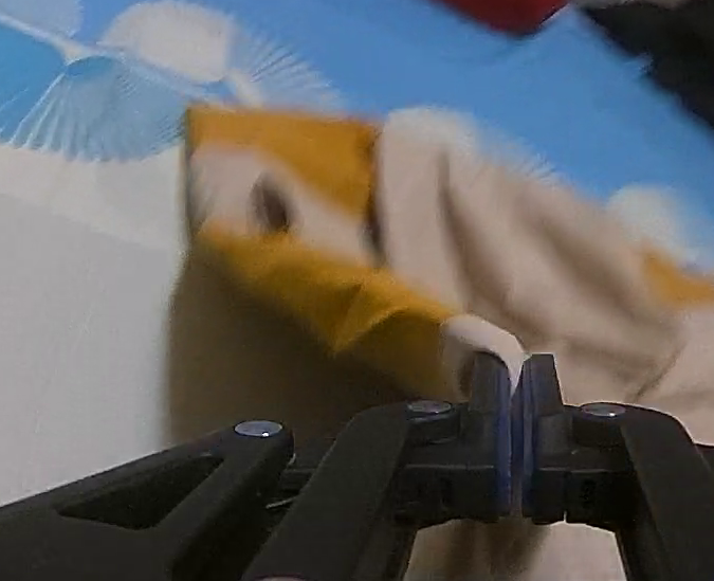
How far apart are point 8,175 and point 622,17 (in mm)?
1176

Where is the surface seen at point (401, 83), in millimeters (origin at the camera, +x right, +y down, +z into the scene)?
(48, -238, 886)

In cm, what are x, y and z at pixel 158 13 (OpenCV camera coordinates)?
(-21.7, -27.8, 76.9)

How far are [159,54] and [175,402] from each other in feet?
1.260

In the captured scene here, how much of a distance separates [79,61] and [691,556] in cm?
70.0

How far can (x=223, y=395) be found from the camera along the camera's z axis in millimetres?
507

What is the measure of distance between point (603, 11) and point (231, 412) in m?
1.149

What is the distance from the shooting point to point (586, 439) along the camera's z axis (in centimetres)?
10.8

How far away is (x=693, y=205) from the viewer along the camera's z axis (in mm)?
1006

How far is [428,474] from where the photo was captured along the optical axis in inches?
4.06

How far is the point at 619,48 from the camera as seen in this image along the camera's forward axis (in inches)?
52.21

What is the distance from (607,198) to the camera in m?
0.915

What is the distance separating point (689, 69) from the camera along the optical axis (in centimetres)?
130.9

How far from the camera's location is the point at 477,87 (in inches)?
38.02

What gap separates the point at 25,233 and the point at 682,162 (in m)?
0.926

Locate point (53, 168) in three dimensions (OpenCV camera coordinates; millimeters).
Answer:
(-237, -85, 572)

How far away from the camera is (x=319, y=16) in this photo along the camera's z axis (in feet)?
3.001
